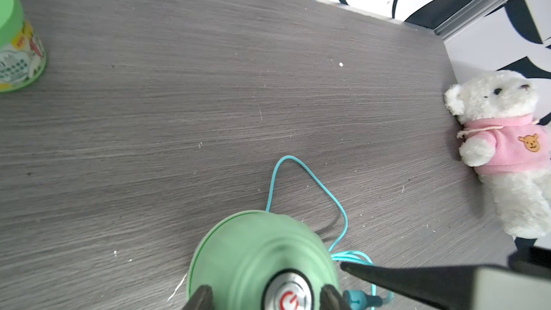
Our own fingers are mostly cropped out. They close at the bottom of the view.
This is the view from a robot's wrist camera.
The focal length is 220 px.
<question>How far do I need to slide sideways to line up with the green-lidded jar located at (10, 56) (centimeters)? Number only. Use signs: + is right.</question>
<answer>-17.1</answer>
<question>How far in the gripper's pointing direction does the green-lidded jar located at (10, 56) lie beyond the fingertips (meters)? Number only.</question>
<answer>0.101</answer>
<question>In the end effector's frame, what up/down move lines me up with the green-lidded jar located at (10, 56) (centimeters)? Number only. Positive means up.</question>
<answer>9.0</answer>
